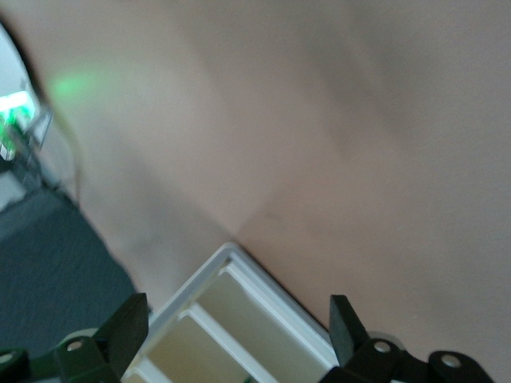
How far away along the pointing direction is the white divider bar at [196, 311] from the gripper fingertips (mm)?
143mm in the pointing direction.

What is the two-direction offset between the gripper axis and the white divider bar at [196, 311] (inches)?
Move 2.1in to the left and 2.7in down.

